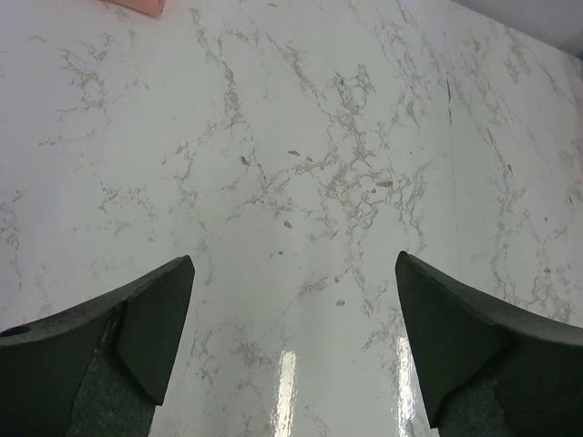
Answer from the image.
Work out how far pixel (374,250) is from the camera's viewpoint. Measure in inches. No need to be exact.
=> Maybe 17 inches.
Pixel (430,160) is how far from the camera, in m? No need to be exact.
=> It's about 0.50 meters away.
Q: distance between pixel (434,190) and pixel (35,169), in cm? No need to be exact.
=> It comes to 46 centimeters.
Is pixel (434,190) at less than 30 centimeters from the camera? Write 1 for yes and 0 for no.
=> 0
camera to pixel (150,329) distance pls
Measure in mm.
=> Roughly 107 millimeters from the viewpoint.
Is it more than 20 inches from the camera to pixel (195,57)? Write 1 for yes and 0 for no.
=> 0
